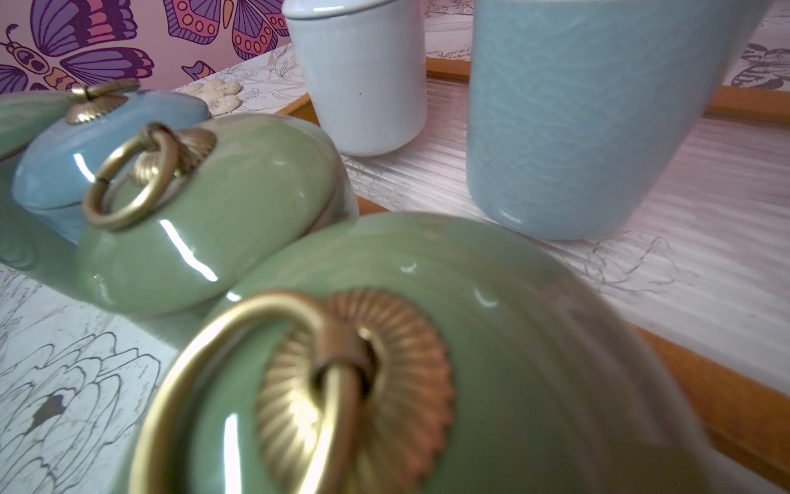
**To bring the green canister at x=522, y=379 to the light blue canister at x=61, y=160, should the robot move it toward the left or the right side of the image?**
left

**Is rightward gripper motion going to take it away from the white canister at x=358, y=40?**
yes

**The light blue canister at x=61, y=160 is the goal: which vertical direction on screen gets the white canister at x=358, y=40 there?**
down

